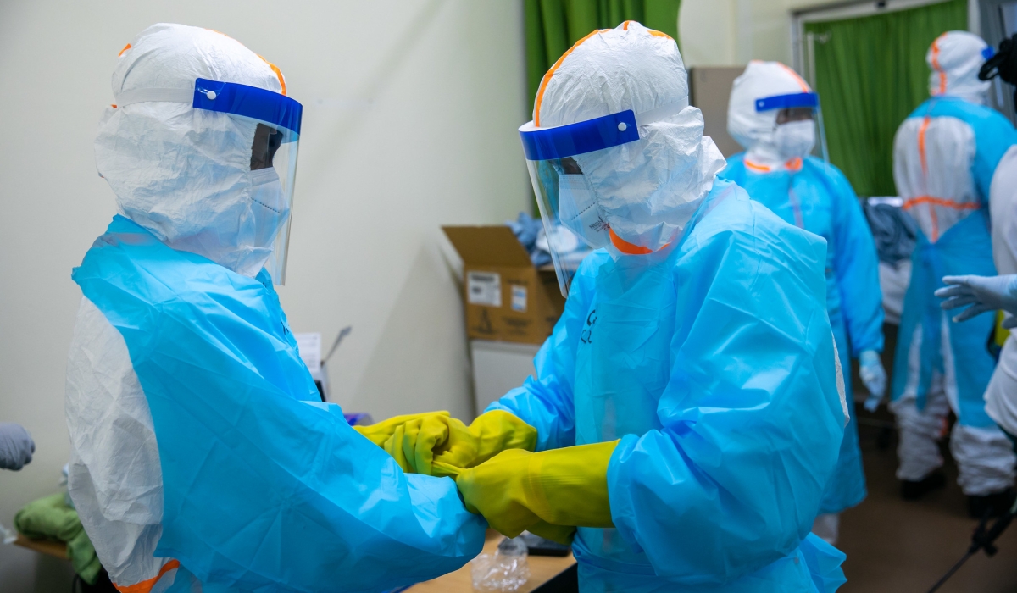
Which one is closer up, point <850, 10> or the medical worker in ppe near <825, 216>?
Answer: The medical worker in ppe near <825, 216>.
What's the straight distance from the medical worker in ppe near <825, 216> over to the cardboard box near <504, 287>? Roughly is fine.
Answer: ~3 ft.
Quick one: depth of the green cloth near <60, 530>? Roughly is fine.
Answer: ~6 ft.
Check: the yellow rubber glove near <447, 440> nearer than 7 ft to camera? Answer yes or no.
Answer: Yes.
Kindly provide the distance between point <850, 10> and the yellow rubber glove near <447, 440>. Roughly is fine.
Answer: ~9 ft.
I'd like the distance from the camera to the cardboard box near <504, 287>. Roughly is fine.
Answer: ~9 ft.
Point <653, 60> is how far from the camera? Roughly is fine.
Answer: ~4 ft.
How far off is point <418, 367> from whoever took this picture? Roughly is fine.
Answer: ~9 ft.
